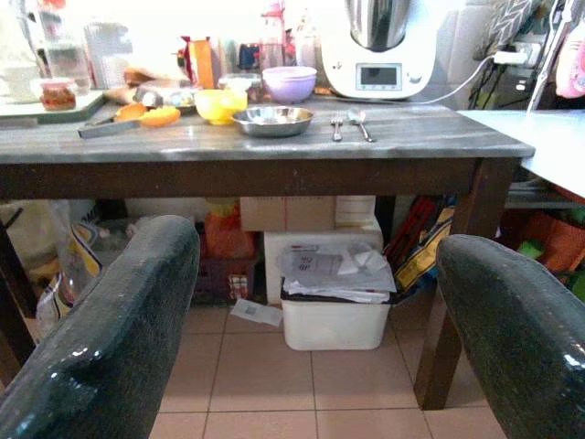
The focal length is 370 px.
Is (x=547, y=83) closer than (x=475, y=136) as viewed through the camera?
No

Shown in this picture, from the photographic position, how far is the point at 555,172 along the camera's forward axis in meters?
0.573

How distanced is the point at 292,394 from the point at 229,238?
1.672 feet

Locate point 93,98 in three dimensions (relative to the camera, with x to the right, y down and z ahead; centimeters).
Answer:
(-50.2, -29.3, 91.5)

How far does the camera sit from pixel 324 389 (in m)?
1.016

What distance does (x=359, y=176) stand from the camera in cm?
65.5

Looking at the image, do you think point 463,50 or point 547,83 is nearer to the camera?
point 547,83

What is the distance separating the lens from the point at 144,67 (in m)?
0.890

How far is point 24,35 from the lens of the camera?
3.493 feet

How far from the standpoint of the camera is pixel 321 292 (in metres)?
1.000

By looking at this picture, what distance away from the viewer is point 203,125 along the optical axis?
745 millimetres

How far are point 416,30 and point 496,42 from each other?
0.796 ft

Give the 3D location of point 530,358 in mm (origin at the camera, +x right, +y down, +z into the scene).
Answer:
(41, 25, 64)

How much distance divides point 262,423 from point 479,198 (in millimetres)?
742

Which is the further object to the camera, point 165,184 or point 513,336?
point 165,184

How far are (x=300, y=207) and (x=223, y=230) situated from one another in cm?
26.6

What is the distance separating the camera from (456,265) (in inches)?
3.66

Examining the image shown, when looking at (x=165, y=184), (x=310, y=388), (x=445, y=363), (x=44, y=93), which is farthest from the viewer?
(x=310, y=388)

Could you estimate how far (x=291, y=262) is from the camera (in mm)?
1091

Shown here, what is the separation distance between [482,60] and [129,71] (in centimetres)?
98.2

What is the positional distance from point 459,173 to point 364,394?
0.665 meters

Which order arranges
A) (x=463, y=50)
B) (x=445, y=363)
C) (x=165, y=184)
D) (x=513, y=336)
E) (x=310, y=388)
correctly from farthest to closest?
(x=463, y=50)
(x=310, y=388)
(x=445, y=363)
(x=165, y=184)
(x=513, y=336)

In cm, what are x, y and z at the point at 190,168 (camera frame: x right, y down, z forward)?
(-18.1, -8.2, 63.8)
